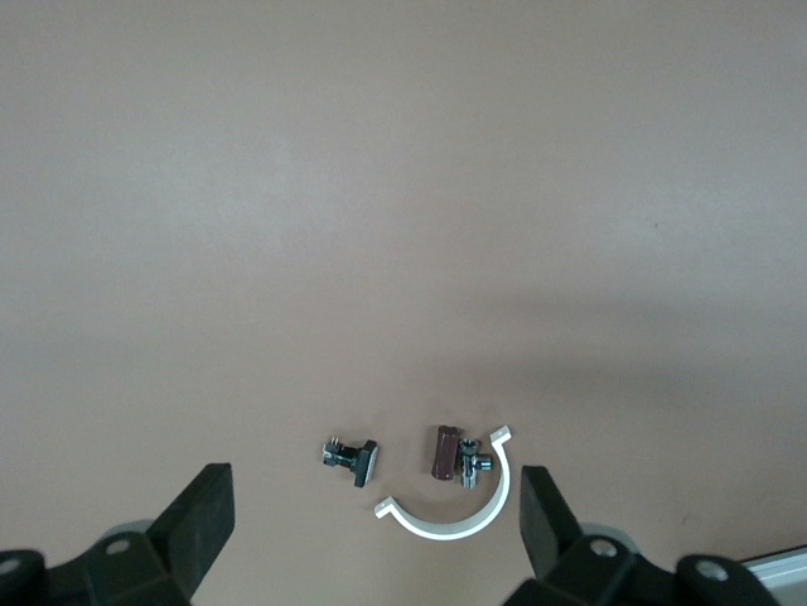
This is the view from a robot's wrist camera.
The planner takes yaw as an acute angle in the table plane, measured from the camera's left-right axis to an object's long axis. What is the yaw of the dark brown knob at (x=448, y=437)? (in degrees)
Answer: 81 degrees
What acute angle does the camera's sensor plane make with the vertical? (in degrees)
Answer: 83 degrees
